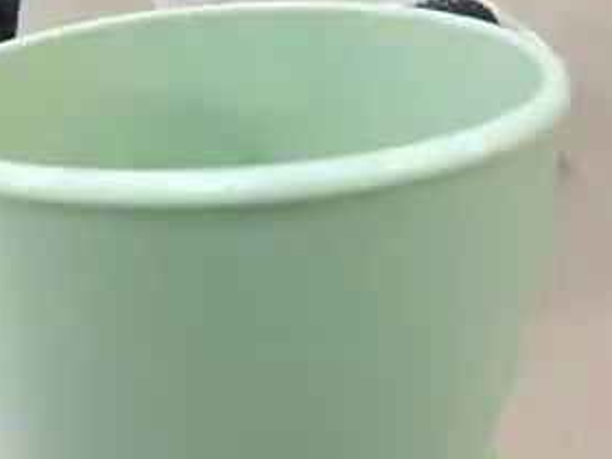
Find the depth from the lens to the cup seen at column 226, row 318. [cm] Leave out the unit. 6
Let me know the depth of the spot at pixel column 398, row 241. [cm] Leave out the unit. 6
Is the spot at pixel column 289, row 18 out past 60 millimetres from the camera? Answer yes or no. yes
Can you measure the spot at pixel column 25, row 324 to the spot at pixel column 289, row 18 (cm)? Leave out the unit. 7
